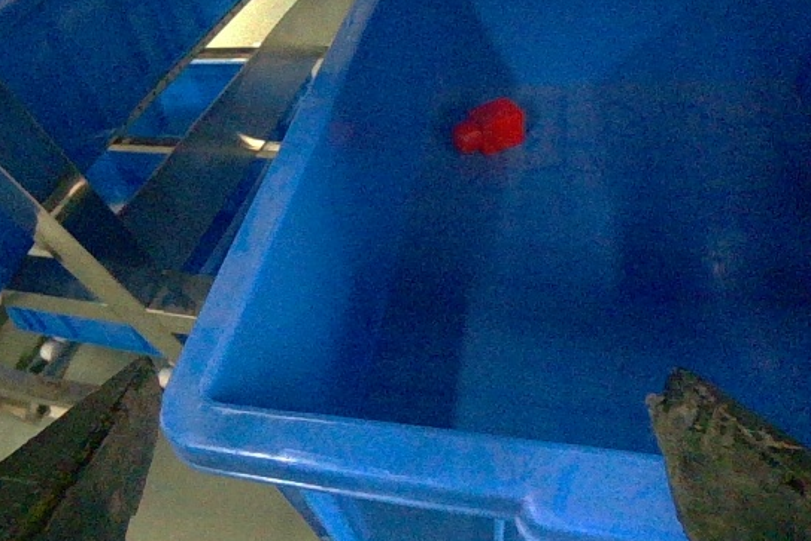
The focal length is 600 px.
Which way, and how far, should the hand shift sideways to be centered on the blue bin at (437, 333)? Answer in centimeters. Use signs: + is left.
-4.6
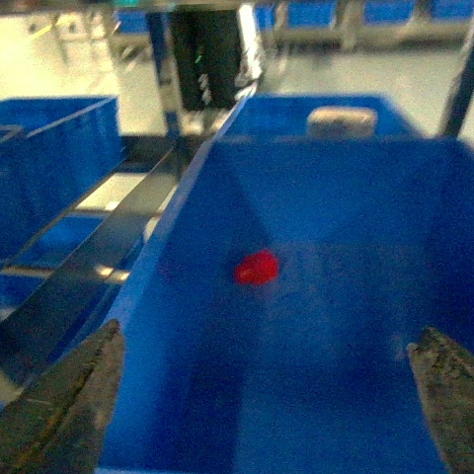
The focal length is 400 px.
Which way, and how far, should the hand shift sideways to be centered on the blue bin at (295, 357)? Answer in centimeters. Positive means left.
-6.2
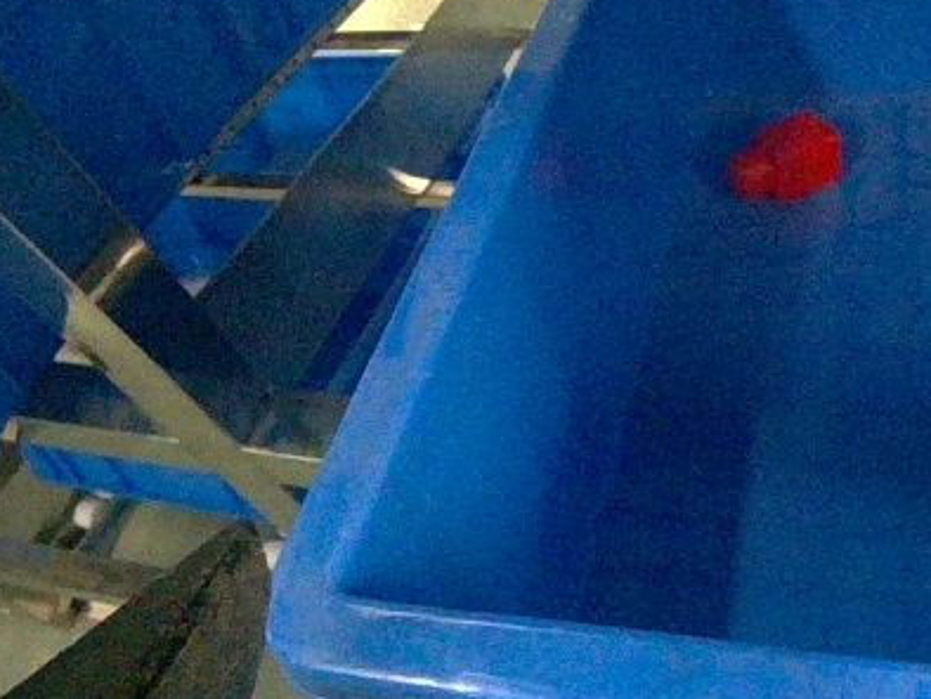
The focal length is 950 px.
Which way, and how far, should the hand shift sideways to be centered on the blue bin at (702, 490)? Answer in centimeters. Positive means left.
-4.4
